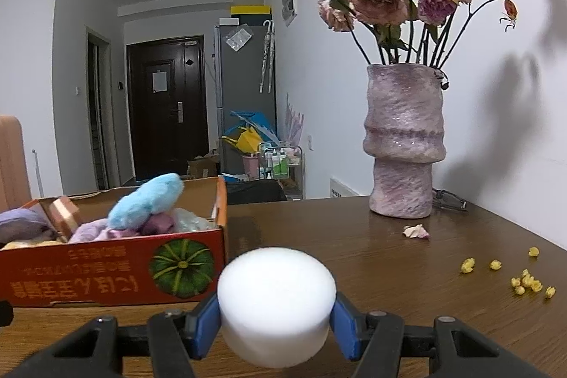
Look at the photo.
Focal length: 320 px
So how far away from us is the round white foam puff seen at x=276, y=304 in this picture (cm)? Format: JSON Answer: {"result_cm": 12.4}
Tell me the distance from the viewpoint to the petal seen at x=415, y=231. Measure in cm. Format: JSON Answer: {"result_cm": 40.6}
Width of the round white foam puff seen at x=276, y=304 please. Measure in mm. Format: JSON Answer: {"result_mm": 47}
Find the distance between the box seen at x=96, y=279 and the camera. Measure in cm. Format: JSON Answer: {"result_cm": 25.9}
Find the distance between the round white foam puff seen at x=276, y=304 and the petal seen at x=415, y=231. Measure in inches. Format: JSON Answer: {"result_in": 13.4}
